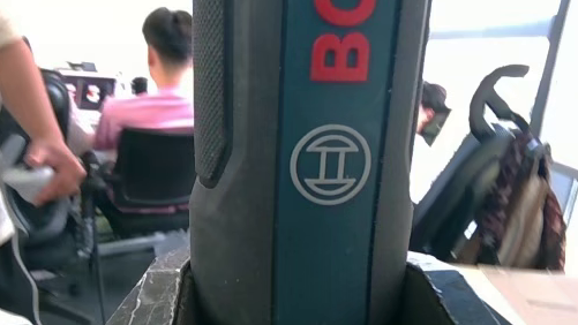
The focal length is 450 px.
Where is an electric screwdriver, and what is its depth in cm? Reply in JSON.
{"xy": [310, 20], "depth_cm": 5.8}
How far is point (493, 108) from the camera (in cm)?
91.5
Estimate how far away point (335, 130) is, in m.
0.06
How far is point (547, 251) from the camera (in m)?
0.94
